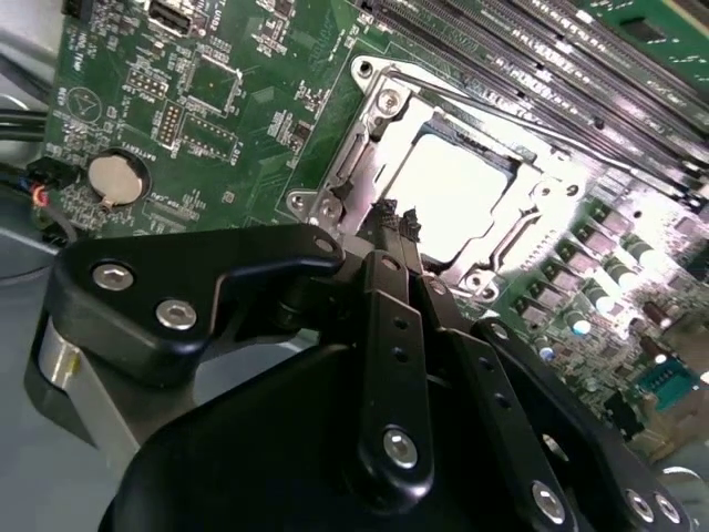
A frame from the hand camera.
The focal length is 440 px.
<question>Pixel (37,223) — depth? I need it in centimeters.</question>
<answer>The camera sees pixel (37,223) at a depth of 18.0 cm.</answer>
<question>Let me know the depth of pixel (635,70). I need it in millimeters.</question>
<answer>The camera is separated from pixel (635,70) by 149 mm.</answer>
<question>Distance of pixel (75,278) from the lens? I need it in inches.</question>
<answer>The distance from the camera to pixel (75,278) is 2.7 in.</answer>
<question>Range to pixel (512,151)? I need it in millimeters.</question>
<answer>Looking through the camera, pixel (512,151) is about 161 mm away.</answer>
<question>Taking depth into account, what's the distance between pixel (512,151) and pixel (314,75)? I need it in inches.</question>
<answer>The distance separating pixel (512,151) and pixel (314,75) is roughly 3.0 in.</answer>
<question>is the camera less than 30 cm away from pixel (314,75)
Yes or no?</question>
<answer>Yes</answer>
